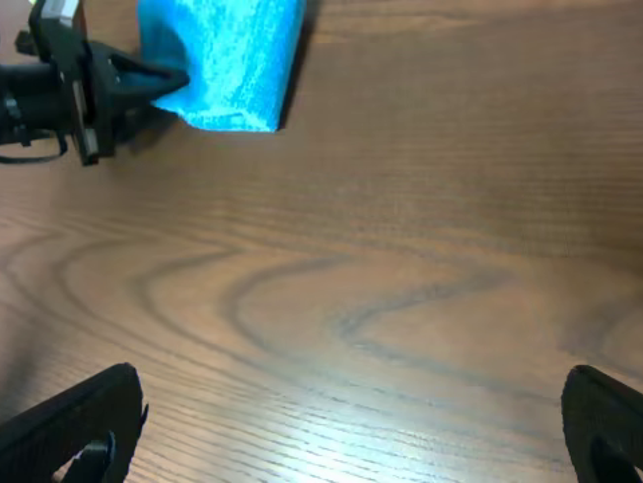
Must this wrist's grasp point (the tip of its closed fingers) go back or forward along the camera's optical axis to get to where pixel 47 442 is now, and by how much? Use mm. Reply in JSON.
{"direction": "back", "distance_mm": 23}

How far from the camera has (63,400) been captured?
0.080 metres

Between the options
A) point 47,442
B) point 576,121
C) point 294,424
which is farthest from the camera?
point 294,424

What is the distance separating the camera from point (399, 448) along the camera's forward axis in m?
0.250

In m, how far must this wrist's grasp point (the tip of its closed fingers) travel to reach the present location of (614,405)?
0.051

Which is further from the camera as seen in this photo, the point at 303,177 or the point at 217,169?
the point at 217,169

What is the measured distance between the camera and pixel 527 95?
0.270 metres

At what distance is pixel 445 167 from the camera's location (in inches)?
11.10

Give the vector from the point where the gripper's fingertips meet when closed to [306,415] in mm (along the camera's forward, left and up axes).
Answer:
(185, 15, -77)

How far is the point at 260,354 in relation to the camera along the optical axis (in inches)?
12.04

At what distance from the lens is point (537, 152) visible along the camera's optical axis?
25.8cm

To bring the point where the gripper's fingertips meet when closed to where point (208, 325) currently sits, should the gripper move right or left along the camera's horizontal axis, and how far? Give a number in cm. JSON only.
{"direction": "left", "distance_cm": 9.0}

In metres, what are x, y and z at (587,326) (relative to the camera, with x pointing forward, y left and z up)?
(0.223, -0.142, -0.046)

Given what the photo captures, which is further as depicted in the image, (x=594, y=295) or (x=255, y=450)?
(x=255, y=450)

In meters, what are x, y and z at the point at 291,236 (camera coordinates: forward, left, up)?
(0.320, 0.021, 0.003)

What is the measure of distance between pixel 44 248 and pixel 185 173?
17.9 cm

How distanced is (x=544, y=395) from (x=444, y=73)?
217mm

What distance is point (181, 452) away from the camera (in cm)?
31.3

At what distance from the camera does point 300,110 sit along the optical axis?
347mm

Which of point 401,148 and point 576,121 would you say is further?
point 401,148

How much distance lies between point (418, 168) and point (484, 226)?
2.37 inches

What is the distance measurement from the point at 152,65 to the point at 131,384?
340 mm

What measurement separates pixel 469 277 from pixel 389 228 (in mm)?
62

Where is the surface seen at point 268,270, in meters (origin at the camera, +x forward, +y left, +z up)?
(0.322, 0.038, -0.021)

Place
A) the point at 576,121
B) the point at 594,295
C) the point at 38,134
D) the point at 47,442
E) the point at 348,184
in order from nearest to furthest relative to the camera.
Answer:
the point at 47,442
the point at 594,295
the point at 576,121
the point at 348,184
the point at 38,134

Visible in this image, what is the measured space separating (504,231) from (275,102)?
0.647 feet

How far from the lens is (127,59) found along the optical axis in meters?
0.363
